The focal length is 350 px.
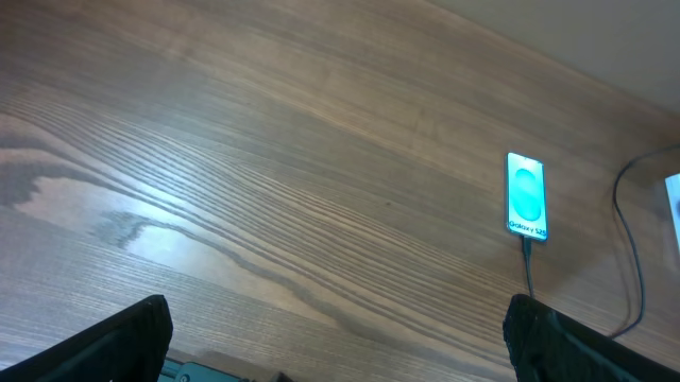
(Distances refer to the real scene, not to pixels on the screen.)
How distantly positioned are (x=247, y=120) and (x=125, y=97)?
0.16m

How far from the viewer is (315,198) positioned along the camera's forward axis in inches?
18.40

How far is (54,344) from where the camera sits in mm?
340

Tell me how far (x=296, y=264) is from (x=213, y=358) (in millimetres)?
135

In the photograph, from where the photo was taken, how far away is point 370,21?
0.63m

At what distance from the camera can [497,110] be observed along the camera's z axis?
0.62 meters

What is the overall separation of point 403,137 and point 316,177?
0.532ft

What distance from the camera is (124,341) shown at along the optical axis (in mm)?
75

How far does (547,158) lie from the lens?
1.985ft

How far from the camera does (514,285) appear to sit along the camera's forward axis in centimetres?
48.8

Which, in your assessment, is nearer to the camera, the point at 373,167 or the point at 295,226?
the point at 295,226

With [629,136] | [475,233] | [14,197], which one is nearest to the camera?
[14,197]

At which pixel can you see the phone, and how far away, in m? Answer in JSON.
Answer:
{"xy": [527, 196], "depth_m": 0.553}

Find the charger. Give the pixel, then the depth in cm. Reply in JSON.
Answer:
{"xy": [528, 271], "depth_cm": 50.2}

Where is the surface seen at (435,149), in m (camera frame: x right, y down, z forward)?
(0.150, -0.068, 0.551)

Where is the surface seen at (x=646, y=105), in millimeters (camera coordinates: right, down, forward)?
(662, -187, 740)

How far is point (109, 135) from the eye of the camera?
43.4 cm

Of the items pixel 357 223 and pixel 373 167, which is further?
pixel 373 167

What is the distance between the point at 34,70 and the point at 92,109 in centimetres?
9.3
